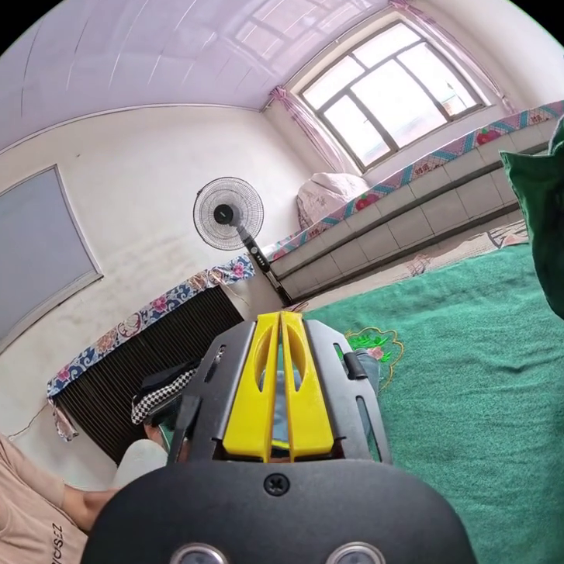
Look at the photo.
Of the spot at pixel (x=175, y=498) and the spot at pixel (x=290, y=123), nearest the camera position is the spot at pixel (x=175, y=498).
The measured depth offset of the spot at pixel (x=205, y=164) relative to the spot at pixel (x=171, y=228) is 51 cm.
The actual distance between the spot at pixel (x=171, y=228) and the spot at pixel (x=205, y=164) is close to 102 cm.
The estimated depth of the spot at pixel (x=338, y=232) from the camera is 155 cm.
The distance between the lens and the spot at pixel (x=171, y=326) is 140 cm.
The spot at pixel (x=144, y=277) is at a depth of 150 cm.
